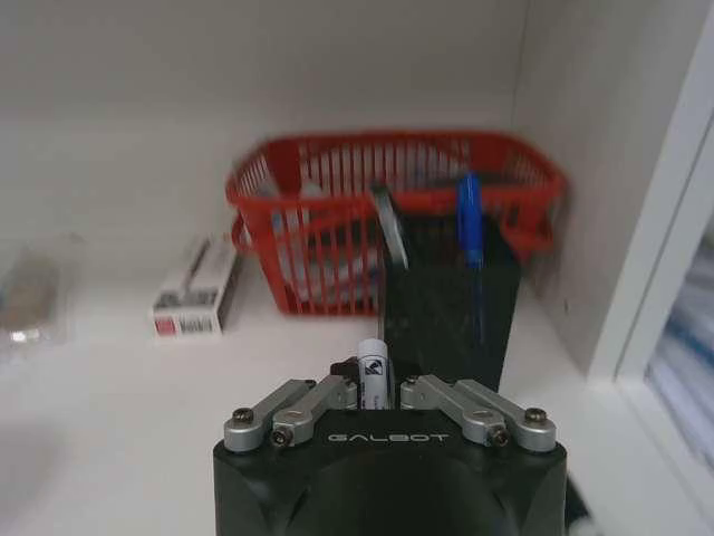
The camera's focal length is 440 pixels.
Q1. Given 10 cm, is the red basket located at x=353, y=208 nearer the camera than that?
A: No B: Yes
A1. A

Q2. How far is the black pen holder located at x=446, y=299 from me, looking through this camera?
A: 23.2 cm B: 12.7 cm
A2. A

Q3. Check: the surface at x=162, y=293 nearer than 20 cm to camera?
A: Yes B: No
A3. B

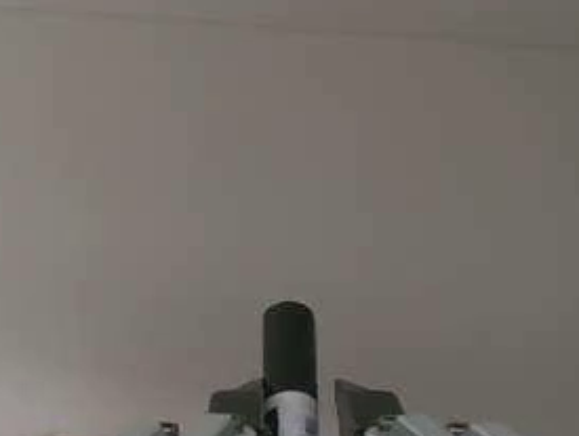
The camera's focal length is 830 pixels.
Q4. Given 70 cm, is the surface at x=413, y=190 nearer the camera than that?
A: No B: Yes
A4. B

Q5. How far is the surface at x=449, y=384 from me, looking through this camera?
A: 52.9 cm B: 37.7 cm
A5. B

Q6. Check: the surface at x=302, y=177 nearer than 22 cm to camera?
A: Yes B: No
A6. B

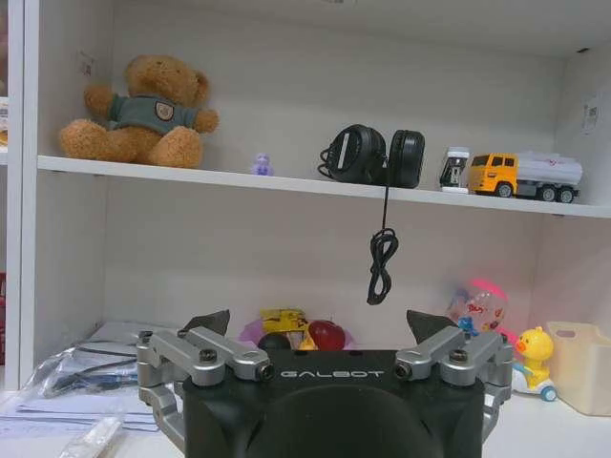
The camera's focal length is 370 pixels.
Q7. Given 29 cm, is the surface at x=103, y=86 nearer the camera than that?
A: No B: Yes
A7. A

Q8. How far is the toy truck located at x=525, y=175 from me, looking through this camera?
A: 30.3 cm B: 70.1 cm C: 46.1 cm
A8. B

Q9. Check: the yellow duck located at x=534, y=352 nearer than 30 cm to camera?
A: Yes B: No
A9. B

